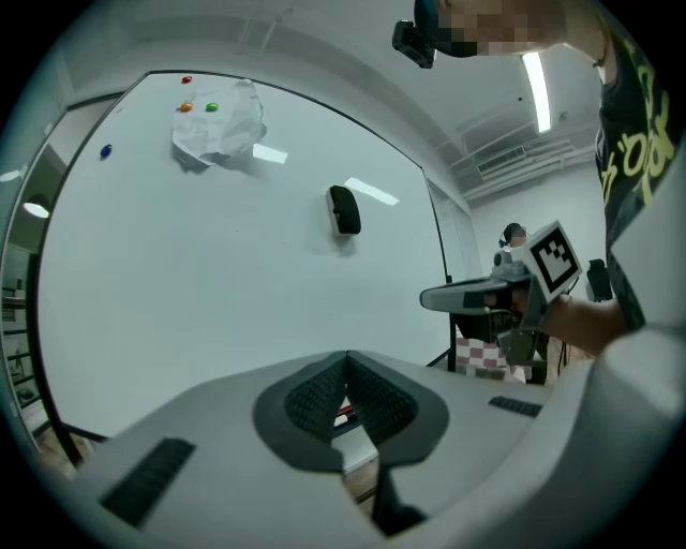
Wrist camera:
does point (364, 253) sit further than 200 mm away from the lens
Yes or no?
yes
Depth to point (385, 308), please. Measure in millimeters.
387 mm
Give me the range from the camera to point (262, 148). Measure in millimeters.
255 mm
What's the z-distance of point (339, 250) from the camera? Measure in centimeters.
33.3 cm
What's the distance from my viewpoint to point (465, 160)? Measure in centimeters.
212.9 cm
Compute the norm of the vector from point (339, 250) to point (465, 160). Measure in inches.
138.2 in
